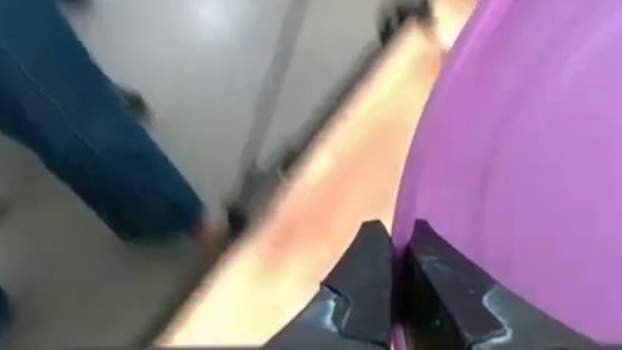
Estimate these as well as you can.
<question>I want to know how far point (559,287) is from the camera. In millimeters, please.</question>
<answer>134 millimeters</answer>
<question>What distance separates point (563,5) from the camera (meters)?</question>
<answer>0.109 meters</answer>
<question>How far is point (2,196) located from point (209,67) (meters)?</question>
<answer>0.653 meters</answer>
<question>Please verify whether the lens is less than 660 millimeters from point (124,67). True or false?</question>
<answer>false</answer>
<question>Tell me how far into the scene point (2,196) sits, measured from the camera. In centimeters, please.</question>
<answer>125.3 centimeters</answer>
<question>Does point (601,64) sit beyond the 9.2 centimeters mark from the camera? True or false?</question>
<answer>true</answer>
